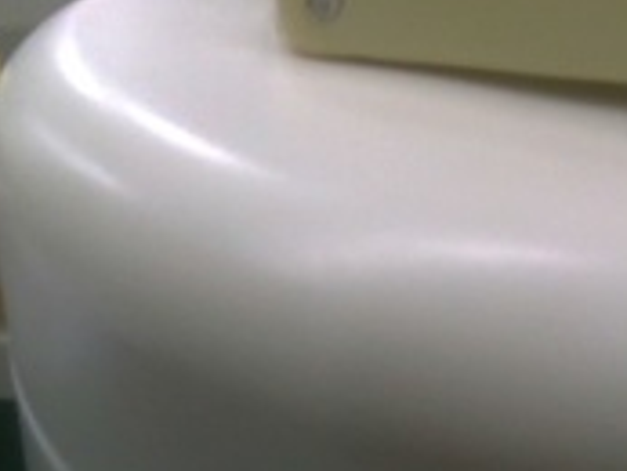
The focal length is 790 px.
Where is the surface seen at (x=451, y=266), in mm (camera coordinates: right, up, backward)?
(7, -2, -38)

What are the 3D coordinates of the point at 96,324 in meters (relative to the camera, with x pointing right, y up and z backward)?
(-0.012, -0.005, -0.044)

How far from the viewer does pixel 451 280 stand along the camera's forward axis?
38 mm

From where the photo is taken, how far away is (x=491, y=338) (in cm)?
3.7

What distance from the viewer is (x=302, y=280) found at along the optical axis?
3.9cm

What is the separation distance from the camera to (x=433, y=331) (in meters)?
0.037

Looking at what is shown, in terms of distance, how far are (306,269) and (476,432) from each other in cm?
1.1

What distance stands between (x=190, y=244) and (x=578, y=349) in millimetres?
20

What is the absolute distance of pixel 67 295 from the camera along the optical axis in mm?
46

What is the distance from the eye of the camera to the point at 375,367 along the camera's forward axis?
0.123ft

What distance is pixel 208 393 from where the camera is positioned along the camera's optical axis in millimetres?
41

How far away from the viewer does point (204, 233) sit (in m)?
0.041

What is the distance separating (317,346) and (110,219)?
0.014m

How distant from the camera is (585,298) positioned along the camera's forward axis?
0.122 ft

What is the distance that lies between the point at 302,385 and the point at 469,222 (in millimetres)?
12

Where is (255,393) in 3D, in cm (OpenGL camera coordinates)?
(-0.3, -0.8, -3.9)
